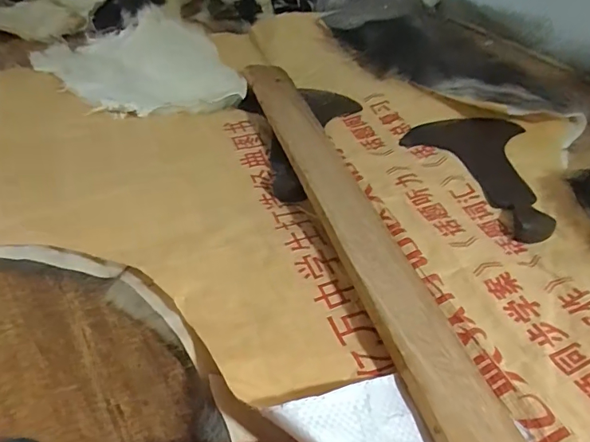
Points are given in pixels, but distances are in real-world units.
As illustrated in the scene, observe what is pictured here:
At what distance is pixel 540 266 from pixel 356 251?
0.459 feet

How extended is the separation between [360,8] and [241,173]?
0.29 metres

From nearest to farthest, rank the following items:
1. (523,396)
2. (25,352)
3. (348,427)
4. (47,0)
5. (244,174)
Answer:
(348,427) → (523,396) → (25,352) → (244,174) → (47,0)

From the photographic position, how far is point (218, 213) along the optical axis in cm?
37.0

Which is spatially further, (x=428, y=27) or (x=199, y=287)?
(x=428, y=27)

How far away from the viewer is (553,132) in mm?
440

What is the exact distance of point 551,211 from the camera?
1.232 ft

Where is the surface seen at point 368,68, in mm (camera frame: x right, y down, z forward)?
(82, -170, 516)

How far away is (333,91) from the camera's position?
0.52m

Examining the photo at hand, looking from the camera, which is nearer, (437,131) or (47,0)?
(437,131)

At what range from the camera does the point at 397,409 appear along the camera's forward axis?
252 mm

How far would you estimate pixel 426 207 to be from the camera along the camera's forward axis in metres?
0.38

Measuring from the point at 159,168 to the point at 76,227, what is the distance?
8.5 centimetres

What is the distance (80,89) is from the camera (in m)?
0.49

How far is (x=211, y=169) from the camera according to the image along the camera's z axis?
41.7 cm

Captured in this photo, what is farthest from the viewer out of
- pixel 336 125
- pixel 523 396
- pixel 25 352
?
pixel 336 125

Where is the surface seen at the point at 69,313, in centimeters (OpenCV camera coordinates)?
(-16.0, 6.6, 33.0)

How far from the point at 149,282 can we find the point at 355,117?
0.26 m

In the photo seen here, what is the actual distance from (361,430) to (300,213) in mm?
183

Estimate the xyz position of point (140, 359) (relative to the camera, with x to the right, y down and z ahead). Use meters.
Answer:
(-0.102, 0.091, 0.306)

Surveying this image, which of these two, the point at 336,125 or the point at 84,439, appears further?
the point at 336,125

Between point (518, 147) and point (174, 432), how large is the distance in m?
0.37

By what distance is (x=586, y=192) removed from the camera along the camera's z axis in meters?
0.37
